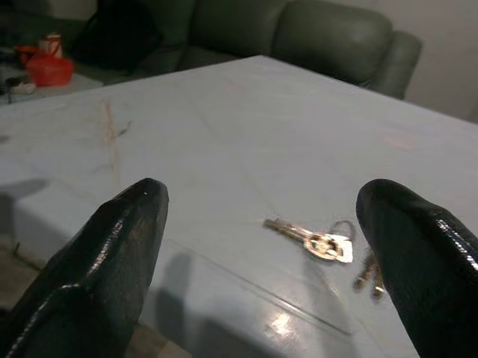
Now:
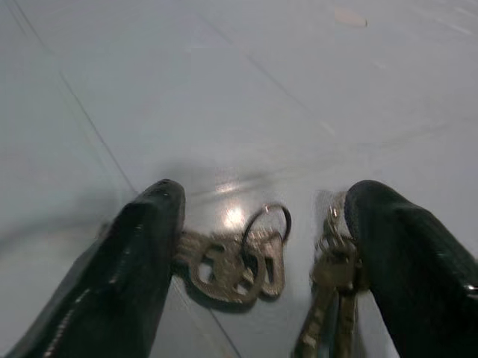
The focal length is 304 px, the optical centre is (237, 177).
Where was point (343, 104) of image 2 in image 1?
hidden
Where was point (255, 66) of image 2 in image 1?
[347, 164]
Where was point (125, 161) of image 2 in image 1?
[292, 193]
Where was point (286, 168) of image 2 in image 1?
hidden
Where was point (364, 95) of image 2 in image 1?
[416, 186]
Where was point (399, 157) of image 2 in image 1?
hidden
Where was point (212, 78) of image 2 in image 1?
[325, 167]
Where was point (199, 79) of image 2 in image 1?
[318, 166]
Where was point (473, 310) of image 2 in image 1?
on the gripper
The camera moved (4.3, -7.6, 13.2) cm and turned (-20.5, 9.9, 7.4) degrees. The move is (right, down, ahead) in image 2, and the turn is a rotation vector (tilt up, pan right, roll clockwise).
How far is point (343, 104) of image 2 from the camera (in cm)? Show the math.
Match in image 1: hidden, so can't triangulate
Estimated depth ~ 18.8 cm
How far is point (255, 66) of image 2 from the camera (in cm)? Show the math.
Match in image 1: (347, 164)
Lens distortion: small
Without the rotation = (347, 164) rotated by (20.5, -9.9, -7.4) degrees = (287, 40)
Disparity in x = 287 - 255 = 32 px
Pixels from centre = 287 - 237 = 50 px
Depth = (focal length * move right - pixels from centre * move ahead) / disparity = (304 * 4.3 - 50 * 13.2) / 32 = (1307.2 - 660) / 32 = 647.2 / 32 = 20.2 cm
